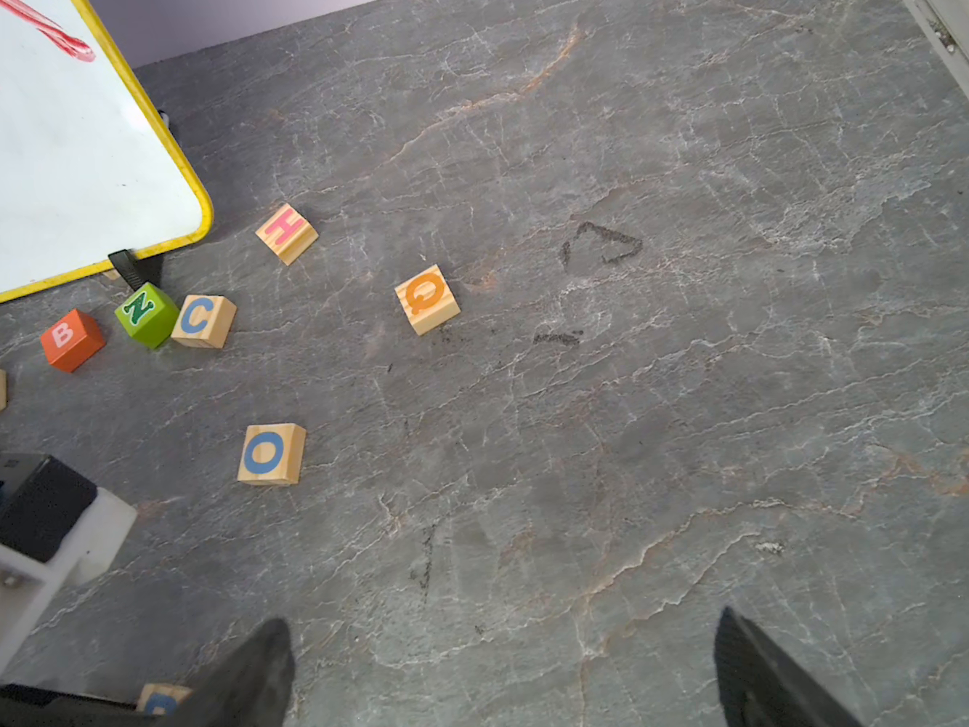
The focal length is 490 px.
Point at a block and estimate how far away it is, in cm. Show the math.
Position in the image: (273, 450)
Edge pixels: (243, 449), (301, 458)
Size in pixels = √((301 − 243)² + (458 − 449)²) = 59 px
Real size ≈ 3.3 cm
Depth = focal length × real size / size in pixels = 490 × 3.3 / 59 = 27.4 cm
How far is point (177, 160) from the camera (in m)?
0.309
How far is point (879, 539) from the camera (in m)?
0.221
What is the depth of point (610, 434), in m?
0.261
